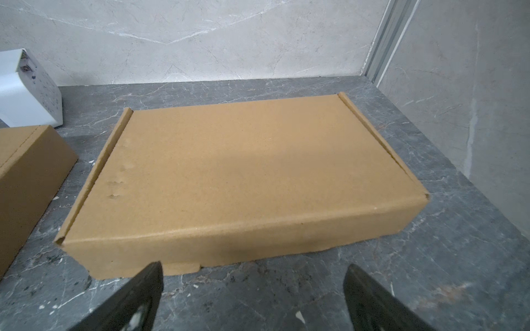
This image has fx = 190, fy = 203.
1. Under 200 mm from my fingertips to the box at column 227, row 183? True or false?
True
